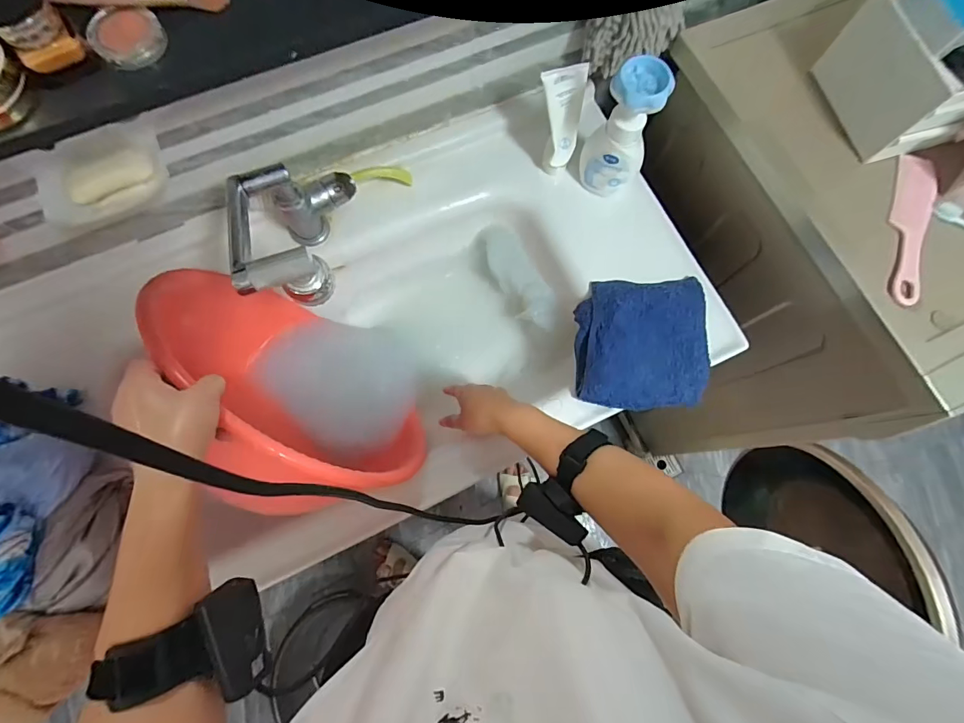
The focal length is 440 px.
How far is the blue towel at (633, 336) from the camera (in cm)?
61.0
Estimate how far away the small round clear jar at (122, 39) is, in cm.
37.0
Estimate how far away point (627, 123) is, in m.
0.564
